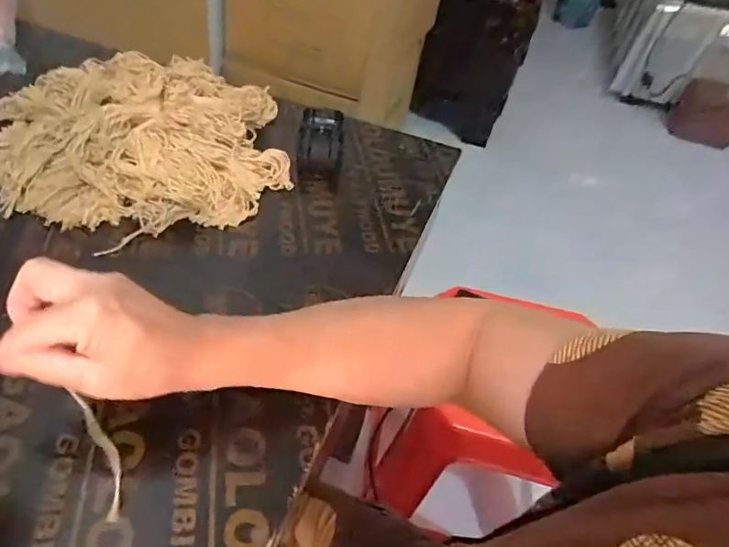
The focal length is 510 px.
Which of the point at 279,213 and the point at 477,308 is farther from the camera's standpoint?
the point at 279,213

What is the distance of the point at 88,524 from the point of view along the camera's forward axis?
0.977 feet

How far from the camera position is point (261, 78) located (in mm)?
1593

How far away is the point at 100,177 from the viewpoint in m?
0.47

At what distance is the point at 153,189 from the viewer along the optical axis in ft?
1.54

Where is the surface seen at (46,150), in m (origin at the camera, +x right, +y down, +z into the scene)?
(-0.327, -0.128, 0.471)

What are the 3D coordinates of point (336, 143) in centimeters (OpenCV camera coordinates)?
(-3.6, -15.6, 60.2)

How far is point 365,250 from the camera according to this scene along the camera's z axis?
1.647ft

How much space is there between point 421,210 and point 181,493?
36.4 cm

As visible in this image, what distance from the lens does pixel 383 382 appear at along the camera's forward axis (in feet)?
1.22

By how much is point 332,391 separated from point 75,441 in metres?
0.18

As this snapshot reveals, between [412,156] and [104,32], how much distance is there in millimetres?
1183

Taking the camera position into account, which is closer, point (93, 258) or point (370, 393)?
point (370, 393)

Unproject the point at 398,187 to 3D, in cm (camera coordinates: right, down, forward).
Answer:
(3.5, -9.8, 58.4)

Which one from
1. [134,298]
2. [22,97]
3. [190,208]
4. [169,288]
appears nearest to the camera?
[134,298]

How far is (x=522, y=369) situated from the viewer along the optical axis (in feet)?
1.21

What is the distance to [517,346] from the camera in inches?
14.59

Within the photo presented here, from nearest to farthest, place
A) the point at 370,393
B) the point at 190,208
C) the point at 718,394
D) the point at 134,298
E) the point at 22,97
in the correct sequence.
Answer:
the point at 718,394
the point at 134,298
the point at 370,393
the point at 190,208
the point at 22,97

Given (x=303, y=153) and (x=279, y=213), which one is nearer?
(x=279, y=213)

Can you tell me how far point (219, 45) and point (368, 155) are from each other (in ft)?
3.56

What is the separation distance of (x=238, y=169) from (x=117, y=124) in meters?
0.14

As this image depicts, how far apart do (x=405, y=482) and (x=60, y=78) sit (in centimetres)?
83.8

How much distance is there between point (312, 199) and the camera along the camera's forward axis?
54.1 cm
